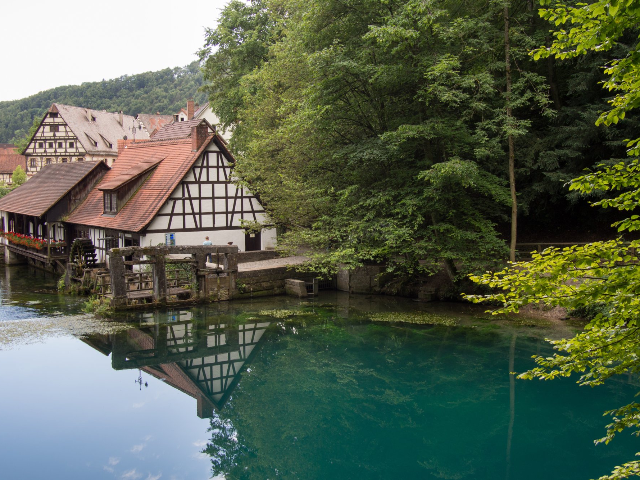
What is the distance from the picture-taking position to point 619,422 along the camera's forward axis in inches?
181

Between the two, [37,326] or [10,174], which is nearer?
[37,326]

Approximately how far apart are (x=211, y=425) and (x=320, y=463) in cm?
256

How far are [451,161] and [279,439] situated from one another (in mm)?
9212

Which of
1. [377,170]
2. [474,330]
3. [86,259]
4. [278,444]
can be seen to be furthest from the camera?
[86,259]

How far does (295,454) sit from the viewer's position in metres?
8.64

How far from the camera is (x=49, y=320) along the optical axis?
16.2m

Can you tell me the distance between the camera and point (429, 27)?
16257mm

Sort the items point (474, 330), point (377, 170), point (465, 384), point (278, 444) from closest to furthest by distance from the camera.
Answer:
point (278, 444), point (465, 384), point (474, 330), point (377, 170)

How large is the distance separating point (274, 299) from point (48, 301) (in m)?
8.01

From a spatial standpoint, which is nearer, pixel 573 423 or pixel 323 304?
pixel 573 423

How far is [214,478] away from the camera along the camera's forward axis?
799 cm

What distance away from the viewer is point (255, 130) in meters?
22.3

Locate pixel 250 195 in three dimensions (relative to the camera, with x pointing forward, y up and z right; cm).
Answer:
(2351, 190, -298)

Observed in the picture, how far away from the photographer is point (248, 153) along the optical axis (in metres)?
22.8

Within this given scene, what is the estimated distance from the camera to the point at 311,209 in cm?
2003

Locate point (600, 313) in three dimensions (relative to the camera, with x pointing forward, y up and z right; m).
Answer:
(4.85, -0.66, 2.53)

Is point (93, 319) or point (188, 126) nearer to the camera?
point (93, 319)

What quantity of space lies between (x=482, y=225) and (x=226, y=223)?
437 inches

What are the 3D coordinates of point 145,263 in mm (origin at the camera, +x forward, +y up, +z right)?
(17901, -756, -5678)

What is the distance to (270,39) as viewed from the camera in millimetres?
26608

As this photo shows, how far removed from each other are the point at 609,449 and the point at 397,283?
11.8m

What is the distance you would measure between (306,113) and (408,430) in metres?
10.8
